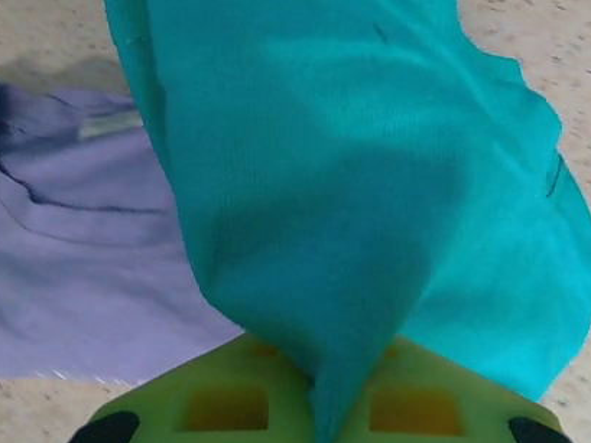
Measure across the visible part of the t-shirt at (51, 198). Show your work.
Actual size ≈ 14.5 cm
Edges: (47, 373), (54, 92)
Apparent size = sqrt((54 - 47)^2 + (373 - 92)^2) = 281 px
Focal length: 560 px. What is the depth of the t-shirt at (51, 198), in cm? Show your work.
Distance from the camera = focal length * actual size / apparent size = 560 * 14.5 / 281 = 28.9 cm
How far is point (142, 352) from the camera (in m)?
0.262
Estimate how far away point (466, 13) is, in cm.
32.0
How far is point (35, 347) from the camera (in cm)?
27.0
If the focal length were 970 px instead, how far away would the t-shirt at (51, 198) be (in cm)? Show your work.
Distance from the camera = focal length * actual size / apparent size = 970 * 14.5 / 281 = 50.1 cm
